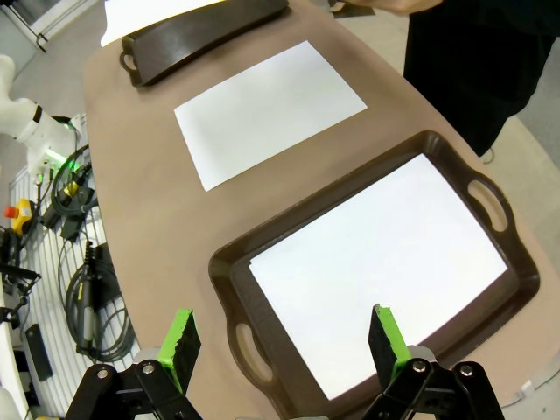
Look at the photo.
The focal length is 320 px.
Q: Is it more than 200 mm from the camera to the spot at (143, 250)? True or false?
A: True
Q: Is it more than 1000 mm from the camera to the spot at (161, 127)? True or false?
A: False
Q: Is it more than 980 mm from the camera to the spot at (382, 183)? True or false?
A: False
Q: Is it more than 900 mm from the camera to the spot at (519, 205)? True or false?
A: True
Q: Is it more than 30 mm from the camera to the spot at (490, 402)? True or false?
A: True
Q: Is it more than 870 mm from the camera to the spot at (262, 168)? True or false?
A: False
